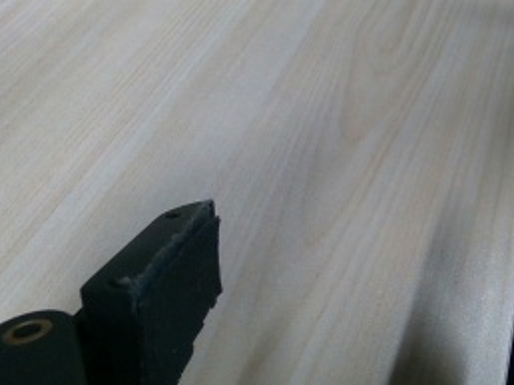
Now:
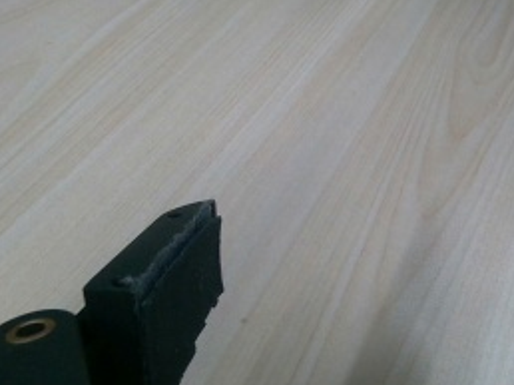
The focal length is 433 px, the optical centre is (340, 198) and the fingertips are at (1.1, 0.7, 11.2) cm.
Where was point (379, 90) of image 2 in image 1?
[262, 96]
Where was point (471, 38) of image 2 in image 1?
[371, 25]
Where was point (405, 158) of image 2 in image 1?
[289, 173]
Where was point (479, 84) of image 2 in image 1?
[379, 76]
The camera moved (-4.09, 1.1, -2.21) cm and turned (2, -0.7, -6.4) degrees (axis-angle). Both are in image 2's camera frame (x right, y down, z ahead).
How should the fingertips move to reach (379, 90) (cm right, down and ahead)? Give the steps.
Match in image 1: (262, 96)
Lens distortion: small
Without the rotation = (262, 96) rotated by (-2, 0.7, 6.4) degrees = (279, 104)
Parallax in x = 279 − 379 = -100 px
Pixels from centre = 279 − 340 = -61 px
Depth = (focal length × move right − pixels from centre × move ahead) / parallax = (433 × (-4.09) − (-61) × (-2.21)) / (-100) = (-1770.97 − 134.81) / (-100) = -1905.78 / (-100) = 19.1 cm
Right of the camera = (x − centre x) × depth / focal length = (379 − 340) × 19.1 / 433 = 1.7 cm
Down from the camera = (y − centre y) × depth / focal length = (90 − 198) × 19.1 / 433 = -4.8 cm
Offset = (right, down, depth) − fingertips = (1.7, -4.8, 19.1) − (1.1, 0.7, 11.2) = (0.6, -5.5, 7.9) cm
Between the fingers? no
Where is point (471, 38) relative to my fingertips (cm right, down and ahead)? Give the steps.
Match in image 1: (371, 25)
Lens distortion: small
Without the rotation = (371, 25) rotated by (-2, 0.7, 6.4) degrees = (394, 47)
Parallax in x = 394 − 471 = -77 px
Pixels from centre = 394 − 340 = 54 px
Depth = (focal length × move right − pixels from centre × move ahead) / parallax = (433 × (-4.09) − 54 × (-2.21)) / (-77) = (-1770.97 − (-119.34)) / (-77) = -1651.63 / (-77) = 21.4 cm
Right of the camera = (x − centre x) × depth / focal length = (471 − 340) × 21.4 / 433 = 6.5 cm
Down from the camera = (y − centre y) × depth / focal length = (38 − 198) × 21.4 / 433 = -7.9 cm
Offset = (right, down, depth) − fingertips = (6.5, -7.9, 21.4) − (1.1, 0.7, 11.2) = (5.4, -8.6, 10.2) cm
Between the fingers? no
